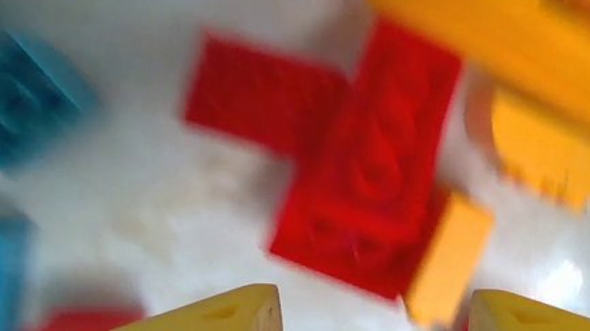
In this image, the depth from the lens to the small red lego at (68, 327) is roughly 17 cm.
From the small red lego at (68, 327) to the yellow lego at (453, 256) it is 12 cm.
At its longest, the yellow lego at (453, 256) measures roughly 4 cm.
